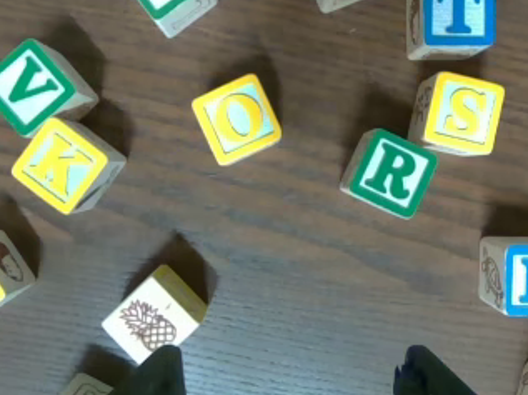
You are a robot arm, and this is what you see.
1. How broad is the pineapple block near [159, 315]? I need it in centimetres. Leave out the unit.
3.6
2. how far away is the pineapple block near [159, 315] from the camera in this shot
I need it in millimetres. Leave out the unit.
225
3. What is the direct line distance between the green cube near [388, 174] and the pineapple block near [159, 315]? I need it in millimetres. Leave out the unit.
112
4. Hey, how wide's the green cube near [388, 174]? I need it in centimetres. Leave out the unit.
3.3
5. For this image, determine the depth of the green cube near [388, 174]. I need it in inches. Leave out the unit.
8.9
